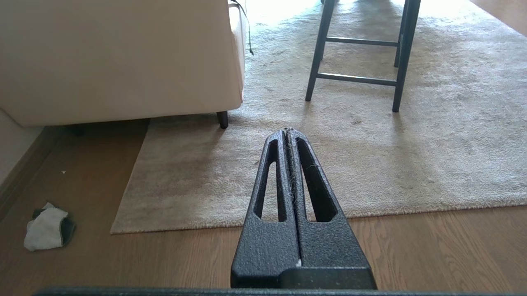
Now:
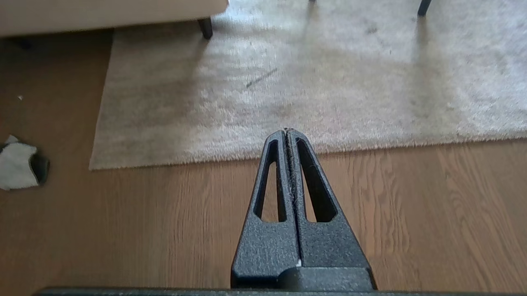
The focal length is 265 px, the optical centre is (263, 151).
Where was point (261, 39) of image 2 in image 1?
[267, 128]
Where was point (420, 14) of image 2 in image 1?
[394, 111]
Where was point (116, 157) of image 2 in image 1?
[136, 222]
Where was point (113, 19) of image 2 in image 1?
[154, 112]
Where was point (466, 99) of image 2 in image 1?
[443, 174]
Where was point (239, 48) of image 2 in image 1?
[249, 135]
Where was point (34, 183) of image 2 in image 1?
[59, 244]
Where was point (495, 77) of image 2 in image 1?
[464, 156]
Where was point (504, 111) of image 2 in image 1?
[478, 184]
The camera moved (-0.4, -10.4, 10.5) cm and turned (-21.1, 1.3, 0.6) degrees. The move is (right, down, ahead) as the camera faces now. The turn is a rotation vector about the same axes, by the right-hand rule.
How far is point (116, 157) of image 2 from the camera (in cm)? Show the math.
In image 1: (136, 222)
Lens distortion: small
Corrected for the turn = (136, 222) rotated by (21.1, -1.3, -0.6) degrees = (133, 124)
Shift in y = 124 - 157 = -33 px
Pixels from centre = 124 - 151 = -27 px
Depth = (focal length × move down - pixels from centre × move ahead) / shift = (265 × (-10.4) - (-27) × 10.5) / (-33) = (-2756 - (-283.5)) / (-33) = -2472.5 / (-33) = 74.9 cm
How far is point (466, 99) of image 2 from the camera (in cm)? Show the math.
In image 1: (443, 174)
Lens distortion: small
Corrected for the turn = (443, 174) rotated by (21.1, -1.3, -0.6) degrees = (441, 73)
Shift in y = 73 - 99 = -26 px
Pixels from centre = 73 - 151 = -78 px
Depth = (focal length × move down - pixels from centre × move ahead) / shift = (265 × (-10.4) - (-78) × 10.5) / (-26) = (-2756 - (-819)) / (-26) = -1937 / (-26) = 74.5 cm
